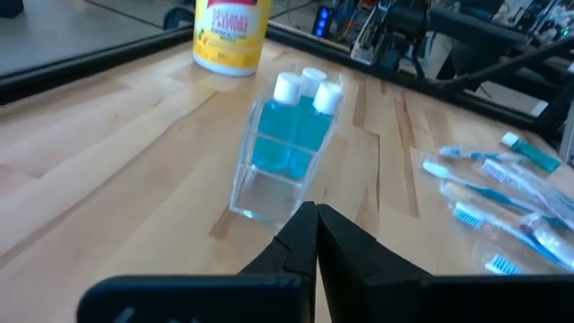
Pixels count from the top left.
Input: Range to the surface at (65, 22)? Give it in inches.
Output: 99.0in from the camera.
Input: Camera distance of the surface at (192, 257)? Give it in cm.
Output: Depth: 19.4cm.
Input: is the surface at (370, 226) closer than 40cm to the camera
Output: yes
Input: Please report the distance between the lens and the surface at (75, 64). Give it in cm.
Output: Depth: 32.2cm.
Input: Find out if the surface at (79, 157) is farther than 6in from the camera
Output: yes
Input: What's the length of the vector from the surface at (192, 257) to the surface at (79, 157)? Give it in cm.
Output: Approximately 13.5cm.
